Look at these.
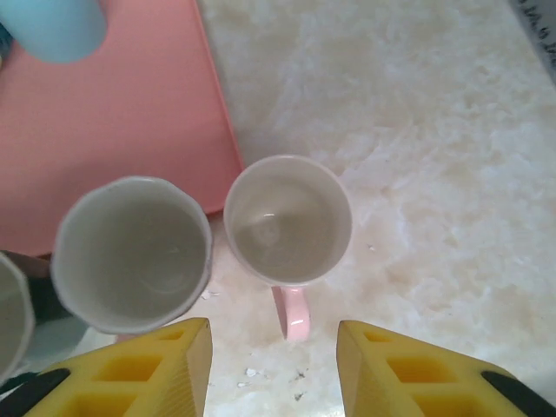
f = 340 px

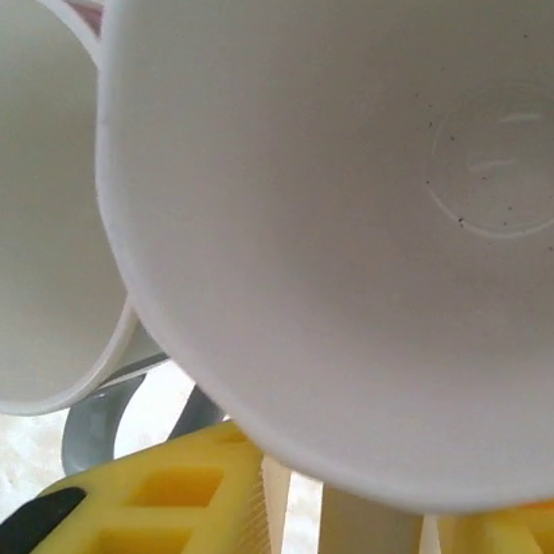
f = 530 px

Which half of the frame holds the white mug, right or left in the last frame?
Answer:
Left.
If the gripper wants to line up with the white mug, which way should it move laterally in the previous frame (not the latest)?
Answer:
Left.
